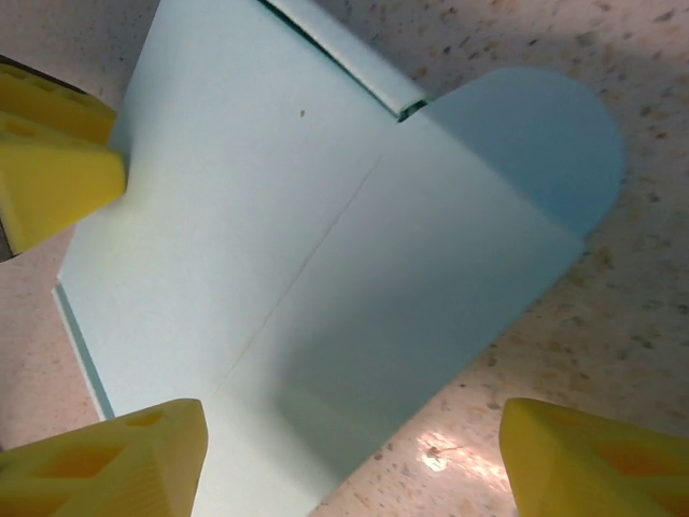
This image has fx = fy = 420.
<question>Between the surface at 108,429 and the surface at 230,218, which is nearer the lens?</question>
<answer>the surface at 108,429</answer>
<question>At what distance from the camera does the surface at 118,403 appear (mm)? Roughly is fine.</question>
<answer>approx. 169 millimeters</answer>
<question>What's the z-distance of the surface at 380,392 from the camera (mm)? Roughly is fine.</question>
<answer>approx. 96 millimeters</answer>
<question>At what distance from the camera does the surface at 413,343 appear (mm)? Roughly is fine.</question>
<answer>approx. 91 millimeters</answer>
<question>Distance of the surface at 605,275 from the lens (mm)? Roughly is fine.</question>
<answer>approx. 96 millimeters</answer>
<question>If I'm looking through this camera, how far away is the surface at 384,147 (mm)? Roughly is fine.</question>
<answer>approx. 92 millimeters</answer>
